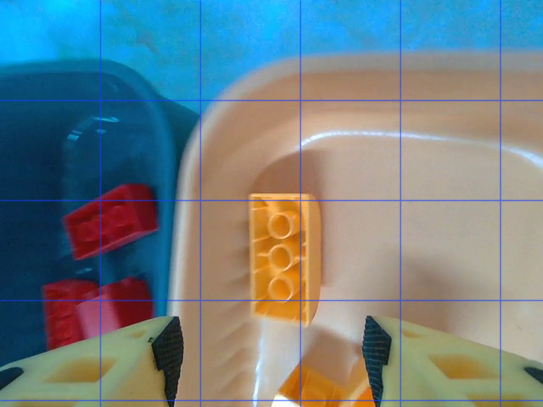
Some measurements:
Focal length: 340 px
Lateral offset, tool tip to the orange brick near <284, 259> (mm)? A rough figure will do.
Something like 6 mm right.
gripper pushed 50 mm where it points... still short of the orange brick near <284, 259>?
yes
